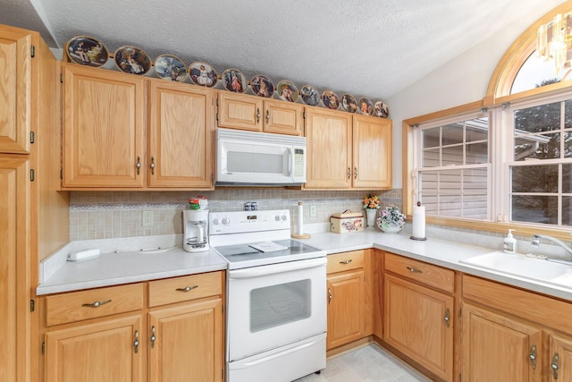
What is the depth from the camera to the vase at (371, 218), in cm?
299.0
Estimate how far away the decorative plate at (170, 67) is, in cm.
191.8
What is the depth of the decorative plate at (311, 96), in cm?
249.2
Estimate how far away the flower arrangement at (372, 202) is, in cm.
297.9
